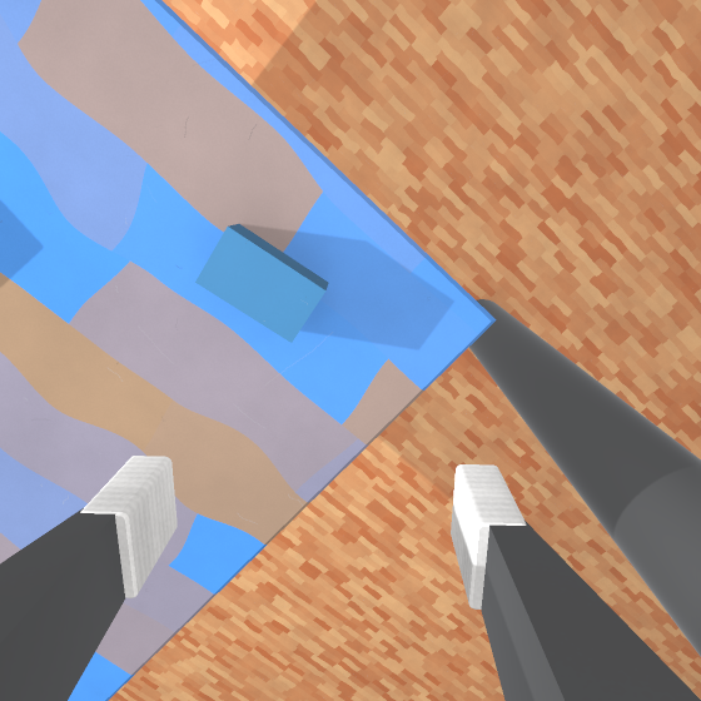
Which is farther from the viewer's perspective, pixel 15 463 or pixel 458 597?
pixel 458 597

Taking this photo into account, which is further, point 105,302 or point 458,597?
point 458,597

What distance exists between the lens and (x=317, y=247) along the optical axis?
0.229 meters

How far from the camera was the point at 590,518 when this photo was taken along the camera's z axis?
108.8cm

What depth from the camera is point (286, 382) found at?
0.247m

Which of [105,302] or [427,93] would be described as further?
[427,93]

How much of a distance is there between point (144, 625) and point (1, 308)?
0.616ft

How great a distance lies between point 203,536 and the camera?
0.273m

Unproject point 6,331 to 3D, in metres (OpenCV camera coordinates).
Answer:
(-0.162, -0.009, 0.242)

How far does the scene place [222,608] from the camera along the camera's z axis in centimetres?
116.6

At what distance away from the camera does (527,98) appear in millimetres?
858

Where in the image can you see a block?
(262, 282)

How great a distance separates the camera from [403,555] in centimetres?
111.9

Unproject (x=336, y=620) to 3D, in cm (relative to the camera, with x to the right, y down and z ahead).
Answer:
(-3.3, 61.5, 117.2)

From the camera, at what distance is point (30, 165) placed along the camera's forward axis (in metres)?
0.220

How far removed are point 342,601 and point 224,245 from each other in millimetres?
1127

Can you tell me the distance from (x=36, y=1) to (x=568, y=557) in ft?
4.069

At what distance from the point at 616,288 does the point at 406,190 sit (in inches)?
16.88
